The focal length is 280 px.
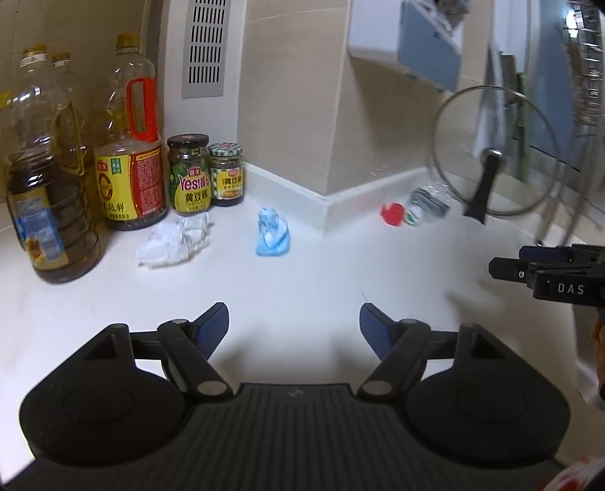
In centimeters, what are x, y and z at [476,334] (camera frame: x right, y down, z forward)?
(6.1, 3.2, 7.7)

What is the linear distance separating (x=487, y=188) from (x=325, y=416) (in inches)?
24.23

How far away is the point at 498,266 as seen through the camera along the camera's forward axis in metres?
0.19

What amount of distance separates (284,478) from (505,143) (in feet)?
2.54

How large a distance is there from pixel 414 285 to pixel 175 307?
0.28m

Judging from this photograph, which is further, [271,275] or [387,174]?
[387,174]

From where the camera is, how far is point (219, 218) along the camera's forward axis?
1.383ft

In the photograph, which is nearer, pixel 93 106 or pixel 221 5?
pixel 93 106

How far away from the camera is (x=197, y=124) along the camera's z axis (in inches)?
16.85

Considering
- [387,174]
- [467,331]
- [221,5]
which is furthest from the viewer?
[387,174]

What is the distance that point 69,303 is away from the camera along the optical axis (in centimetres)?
23.3

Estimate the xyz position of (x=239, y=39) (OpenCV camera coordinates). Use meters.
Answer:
(-0.097, -0.351, 0.396)

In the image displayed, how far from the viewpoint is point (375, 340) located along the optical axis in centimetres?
11.2

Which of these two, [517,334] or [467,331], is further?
[517,334]

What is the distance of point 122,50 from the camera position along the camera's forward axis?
26.1 cm

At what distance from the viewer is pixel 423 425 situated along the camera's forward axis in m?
0.04

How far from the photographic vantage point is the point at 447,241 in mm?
442

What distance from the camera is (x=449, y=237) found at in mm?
456

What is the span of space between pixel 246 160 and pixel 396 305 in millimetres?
353

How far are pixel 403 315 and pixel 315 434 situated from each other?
26.8 centimetres

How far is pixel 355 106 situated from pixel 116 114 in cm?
32.4

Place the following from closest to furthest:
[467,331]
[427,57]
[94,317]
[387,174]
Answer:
[467,331] → [94,317] → [427,57] → [387,174]

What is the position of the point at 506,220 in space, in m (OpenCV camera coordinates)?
(0.522, -0.047, 0.552)
